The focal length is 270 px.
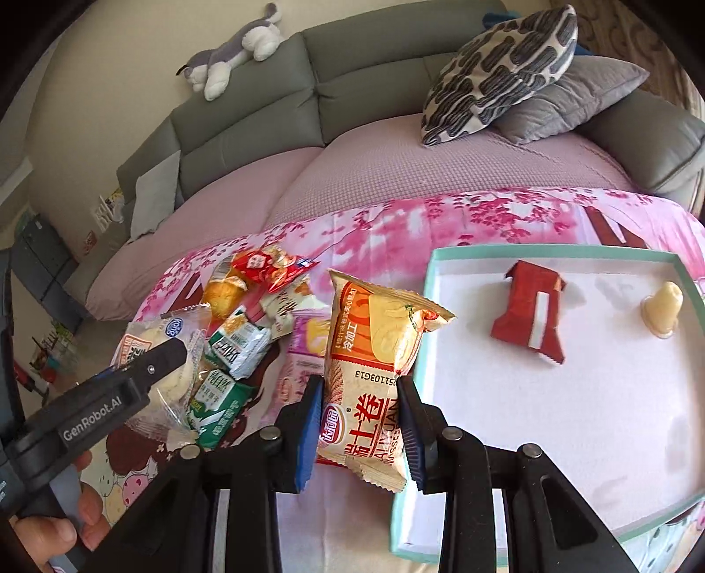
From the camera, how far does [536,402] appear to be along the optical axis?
148mm

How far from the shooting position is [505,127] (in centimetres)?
35.6

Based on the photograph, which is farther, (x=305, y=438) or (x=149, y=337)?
(x=149, y=337)

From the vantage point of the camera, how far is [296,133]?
31.57 inches

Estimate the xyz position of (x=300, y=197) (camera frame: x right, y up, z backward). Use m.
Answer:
(-0.108, 0.216, -0.477)

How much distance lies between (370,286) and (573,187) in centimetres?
38.3

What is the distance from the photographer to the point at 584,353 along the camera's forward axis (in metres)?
0.151

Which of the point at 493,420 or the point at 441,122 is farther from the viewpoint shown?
the point at 441,122

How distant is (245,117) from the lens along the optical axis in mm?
814

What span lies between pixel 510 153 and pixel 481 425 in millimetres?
419

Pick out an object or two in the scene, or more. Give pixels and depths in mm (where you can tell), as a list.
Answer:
- red wrapped snack (531, 313): 161 mm
- teal-rimmed box (429, 282): 210 mm
- orange egg-roll packet (375, 366): 108 mm
- small pale sweet (661, 308)

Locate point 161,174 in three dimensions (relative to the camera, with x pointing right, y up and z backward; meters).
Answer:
(-0.956, 0.667, -0.938)

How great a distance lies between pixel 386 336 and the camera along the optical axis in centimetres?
11.2

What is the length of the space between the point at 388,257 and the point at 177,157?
1.314 m

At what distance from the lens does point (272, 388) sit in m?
0.230

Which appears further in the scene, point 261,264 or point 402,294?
point 261,264

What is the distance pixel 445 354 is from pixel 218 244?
47.5 cm

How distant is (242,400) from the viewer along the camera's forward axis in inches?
8.79
